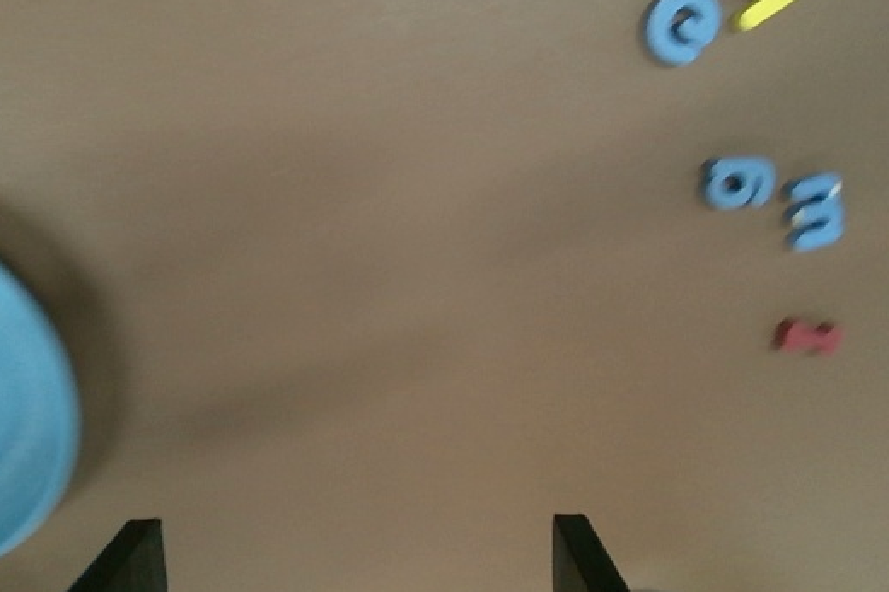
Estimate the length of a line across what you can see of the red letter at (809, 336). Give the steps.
Real size ≈ 3.5 cm
Edges: (776, 334), (839, 339)
Size in the image = √((839 − 776)² + (339 − 334)²) = 63 px
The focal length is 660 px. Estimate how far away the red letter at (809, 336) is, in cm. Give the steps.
Distance from the camera = focal length × real size ÷ size in the image = 660 × 3.5 ÷ 63 = 36.7 cm
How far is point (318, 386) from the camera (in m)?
0.339
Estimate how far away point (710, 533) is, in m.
0.399
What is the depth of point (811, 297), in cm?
35.4
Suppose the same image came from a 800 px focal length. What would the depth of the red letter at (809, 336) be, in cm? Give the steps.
Distance from the camera = focal length × real size ÷ size in the image = 800 × 3.5 ÷ 63 = 44.4 cm
